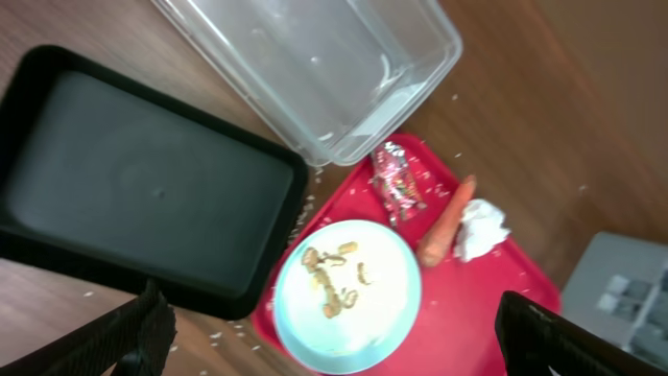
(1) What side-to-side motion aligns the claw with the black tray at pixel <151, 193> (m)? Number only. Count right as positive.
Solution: -0.188
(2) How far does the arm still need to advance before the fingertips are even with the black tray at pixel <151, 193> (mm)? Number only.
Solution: 239
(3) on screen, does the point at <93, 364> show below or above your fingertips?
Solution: below
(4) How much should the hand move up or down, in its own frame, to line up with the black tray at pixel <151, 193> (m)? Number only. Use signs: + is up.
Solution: -0.086
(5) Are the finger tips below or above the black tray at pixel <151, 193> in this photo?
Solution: below
